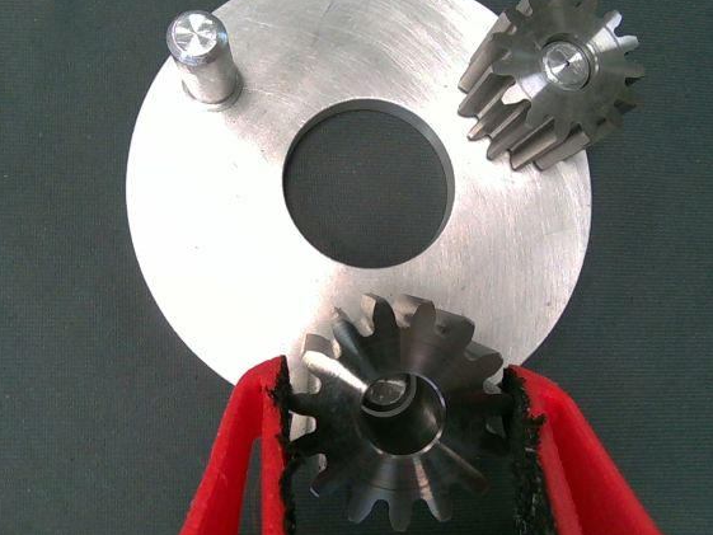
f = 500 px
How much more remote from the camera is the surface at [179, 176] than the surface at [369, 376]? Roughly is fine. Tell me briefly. I'd say 5 cm.
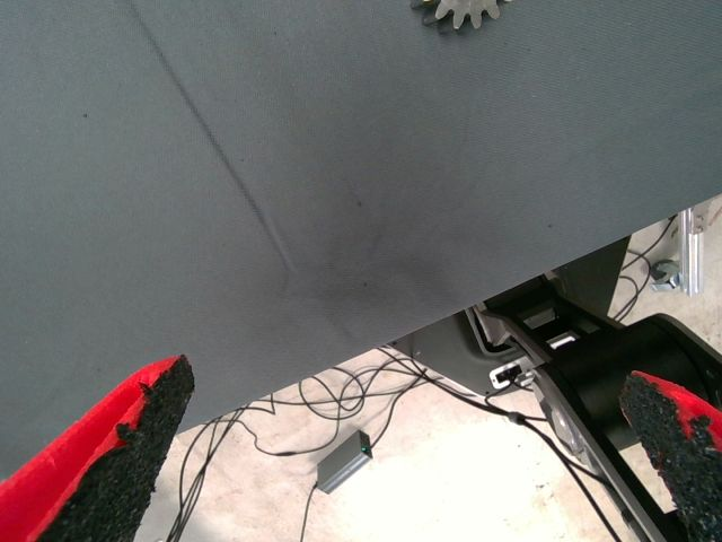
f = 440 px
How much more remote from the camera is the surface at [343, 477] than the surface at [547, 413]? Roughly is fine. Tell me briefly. I'd say 75 cm.
